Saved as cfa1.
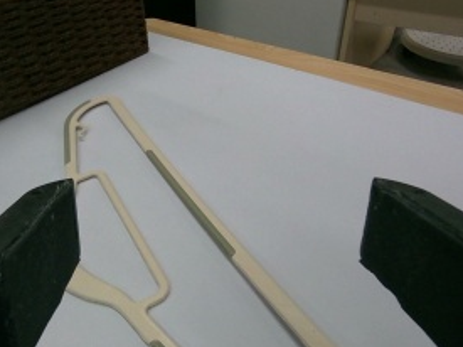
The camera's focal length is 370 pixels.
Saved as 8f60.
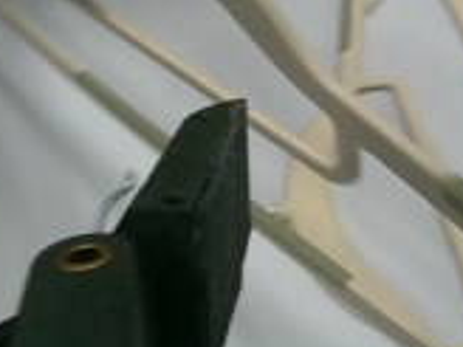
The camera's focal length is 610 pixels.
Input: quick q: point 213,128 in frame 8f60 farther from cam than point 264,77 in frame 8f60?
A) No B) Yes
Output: A)
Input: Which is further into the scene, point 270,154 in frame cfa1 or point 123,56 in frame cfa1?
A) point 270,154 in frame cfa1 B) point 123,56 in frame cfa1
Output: B)
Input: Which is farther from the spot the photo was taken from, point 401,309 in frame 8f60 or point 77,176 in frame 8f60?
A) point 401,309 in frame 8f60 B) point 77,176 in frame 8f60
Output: B)
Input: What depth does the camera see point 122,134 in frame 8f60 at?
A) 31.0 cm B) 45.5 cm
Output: A)
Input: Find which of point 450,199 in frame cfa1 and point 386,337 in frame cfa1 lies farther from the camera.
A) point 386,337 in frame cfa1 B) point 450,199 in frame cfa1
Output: B)
